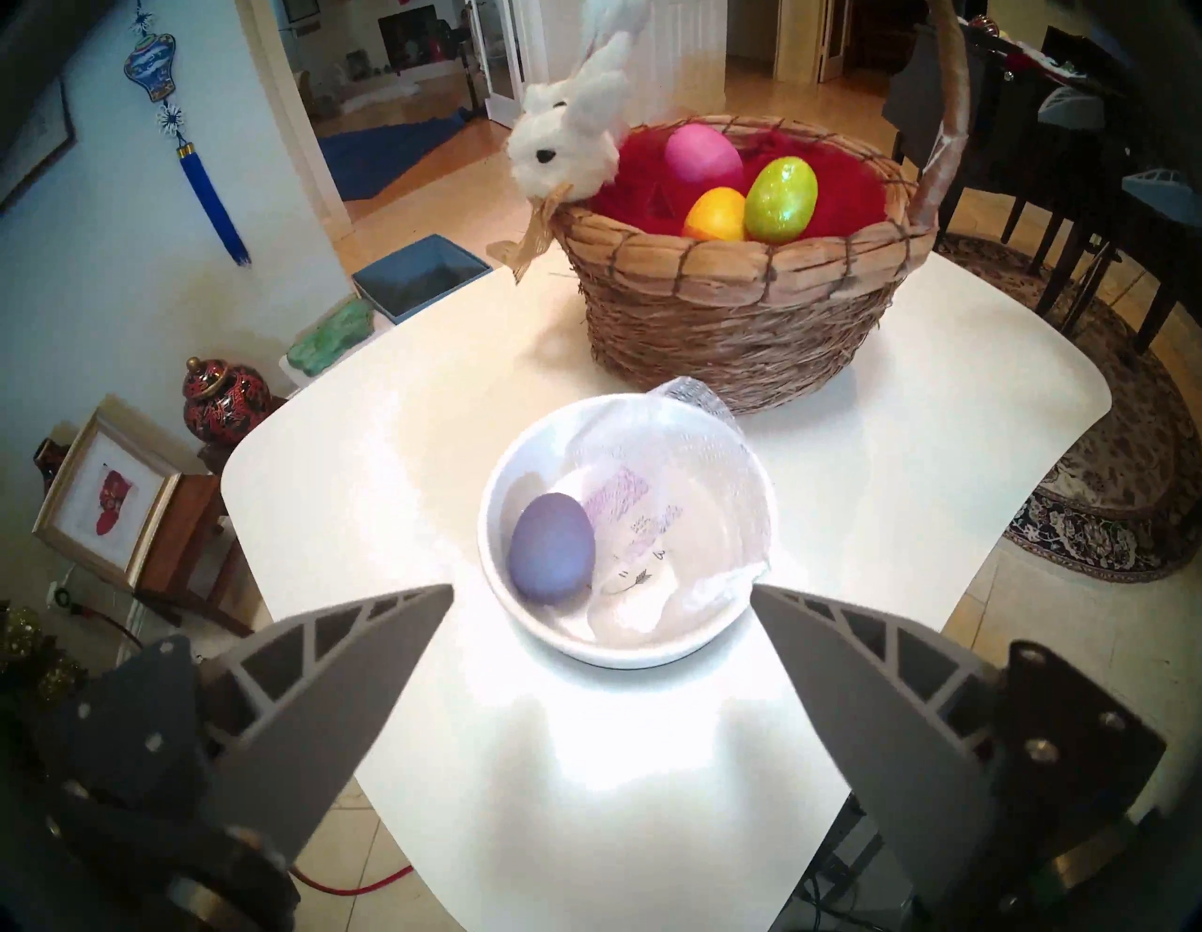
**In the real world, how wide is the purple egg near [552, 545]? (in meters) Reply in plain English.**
The width of the purple egg near [552, 545] is 0.040 meters.

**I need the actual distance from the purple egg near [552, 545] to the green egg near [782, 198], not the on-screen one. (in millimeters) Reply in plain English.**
distance from the purple egg near [552, 545] to the green egg near [782, 198] is roughly 201 millimeters

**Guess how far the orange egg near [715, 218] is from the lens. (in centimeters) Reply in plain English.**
The distance from the camera to the orange egg near [715, 218] is 23.4 centimeters.

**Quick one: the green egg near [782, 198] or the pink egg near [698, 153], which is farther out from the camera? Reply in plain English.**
Measured from the camera, the farther of the pink egg near [698, 153] and the green egg near [782, 198] is the pink egg.

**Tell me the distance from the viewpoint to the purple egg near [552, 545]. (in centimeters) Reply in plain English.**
Looking through the camera, the purple egg near [552, 545] is about 20.9 centimeters away.

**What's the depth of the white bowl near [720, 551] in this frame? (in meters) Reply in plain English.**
From the lens, the white bowl near [720, 551] is about 0.213 meters away.

